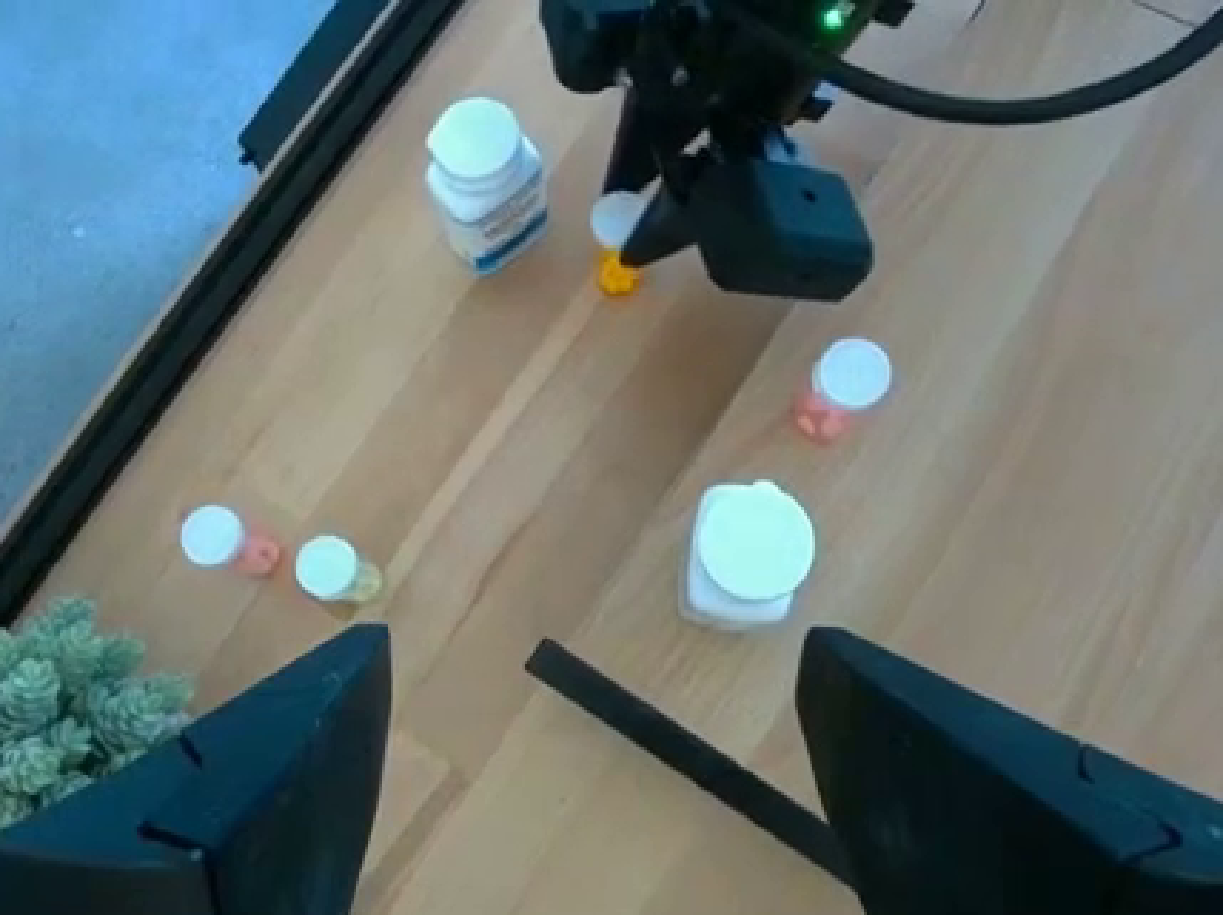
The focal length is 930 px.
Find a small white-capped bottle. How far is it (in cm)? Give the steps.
Location: (486, 175)
Edges: (436, 202), (539, 161)
Apparent size = sqrt((539 - 436)^2 + (202 - 161)^2) = 111 px
True size: about 5.1 cm
Distance from the camera = focal length * true size / apparent size = 930 * 5.1 / 111 = 42.7 cm
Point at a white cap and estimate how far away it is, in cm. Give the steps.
Location: (759, 543)
Edges: (756, 483), (756, 600)
Apparent size = 600 - 483 = 117 px
True size: about 4.0 cm
Distance from the camera = focal length * true size / apparent size = 930 * 4.0 / 117 = 31.8 cm
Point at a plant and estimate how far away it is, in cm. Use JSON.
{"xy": [4, 714], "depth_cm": 33.3}
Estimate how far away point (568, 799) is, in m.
0.430
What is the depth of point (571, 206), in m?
0.485
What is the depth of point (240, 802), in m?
0.066
